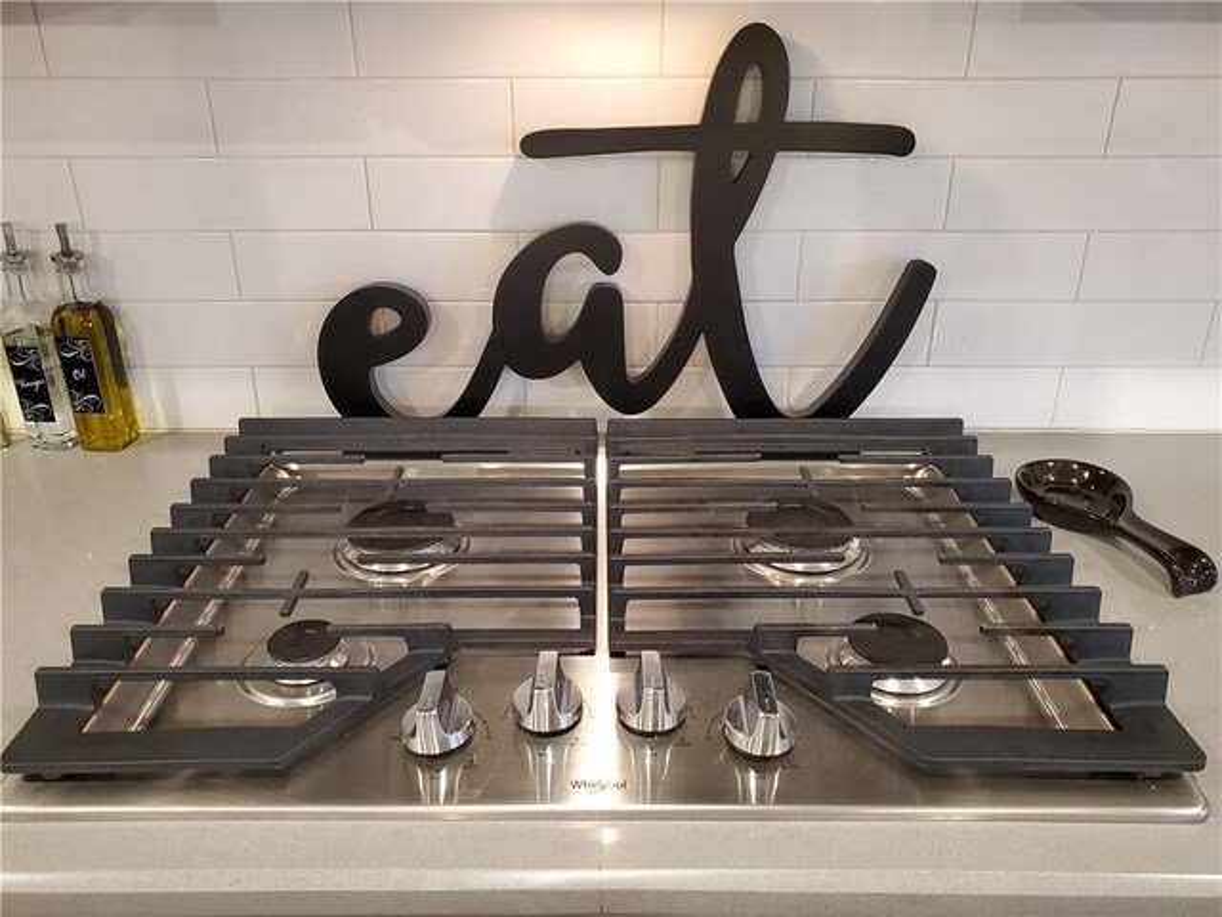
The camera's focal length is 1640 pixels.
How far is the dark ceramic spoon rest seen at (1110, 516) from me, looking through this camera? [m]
About 1.397 meters.
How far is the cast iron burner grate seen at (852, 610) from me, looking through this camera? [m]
About 1.288 meters.
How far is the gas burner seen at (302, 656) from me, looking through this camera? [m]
About 1.198 meters.
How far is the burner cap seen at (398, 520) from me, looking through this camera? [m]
About 1.373 meters.
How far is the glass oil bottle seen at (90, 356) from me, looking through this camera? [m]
About 1.465 meters.
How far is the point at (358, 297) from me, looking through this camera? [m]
About 1.465 meters.
